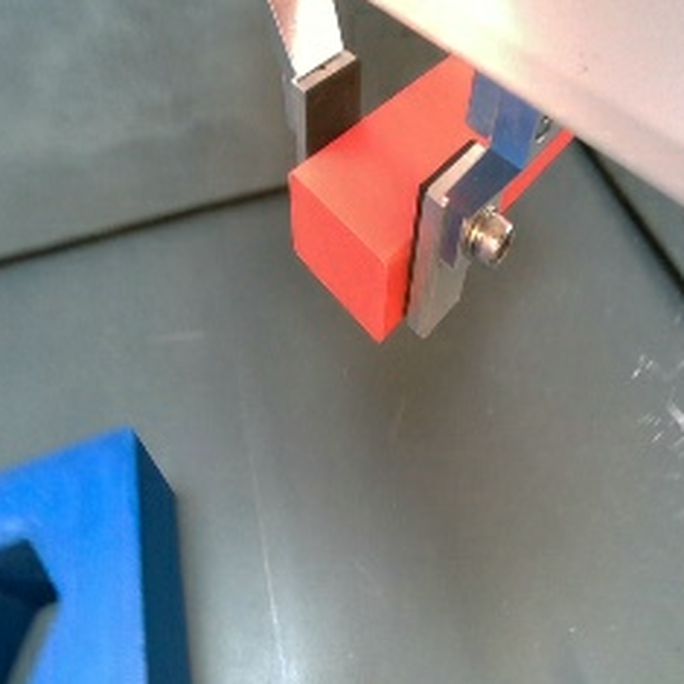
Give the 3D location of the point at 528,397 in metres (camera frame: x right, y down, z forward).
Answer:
(0.095, 0.021, 0.230)

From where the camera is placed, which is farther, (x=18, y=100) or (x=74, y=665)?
(x=18, y=100)

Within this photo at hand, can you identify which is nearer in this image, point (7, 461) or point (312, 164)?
point (312, 164)

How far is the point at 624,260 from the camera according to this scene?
271 millimetres

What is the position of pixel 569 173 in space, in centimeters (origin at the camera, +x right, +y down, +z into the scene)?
(15.4, -8.6, 30.6)

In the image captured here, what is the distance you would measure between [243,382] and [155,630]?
103mm

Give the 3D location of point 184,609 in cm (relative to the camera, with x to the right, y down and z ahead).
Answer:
(-6.5, 8.3, 18.7)

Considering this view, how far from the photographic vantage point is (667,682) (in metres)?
0.174

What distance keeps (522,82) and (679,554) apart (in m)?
0.198

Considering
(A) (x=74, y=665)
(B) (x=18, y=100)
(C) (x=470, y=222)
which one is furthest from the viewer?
(B) (x=18, y=100)

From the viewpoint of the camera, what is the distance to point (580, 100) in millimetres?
66

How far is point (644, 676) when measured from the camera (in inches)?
6.88

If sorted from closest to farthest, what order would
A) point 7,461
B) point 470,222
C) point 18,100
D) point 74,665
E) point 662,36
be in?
point 662,36 < point 470,222 < point 74,665 < point 7,461 < point 18,100

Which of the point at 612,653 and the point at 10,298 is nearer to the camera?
the point at 612,653

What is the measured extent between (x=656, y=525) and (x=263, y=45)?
282mm

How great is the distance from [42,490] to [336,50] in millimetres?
149

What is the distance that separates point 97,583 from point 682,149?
0.169 m

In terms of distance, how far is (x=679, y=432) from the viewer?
0.724 feet

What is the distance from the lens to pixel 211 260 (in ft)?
0.898

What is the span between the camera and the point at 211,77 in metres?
0.272

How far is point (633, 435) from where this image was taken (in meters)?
0.220

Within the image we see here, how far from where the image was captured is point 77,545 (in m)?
0.151

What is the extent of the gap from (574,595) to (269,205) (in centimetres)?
23.1
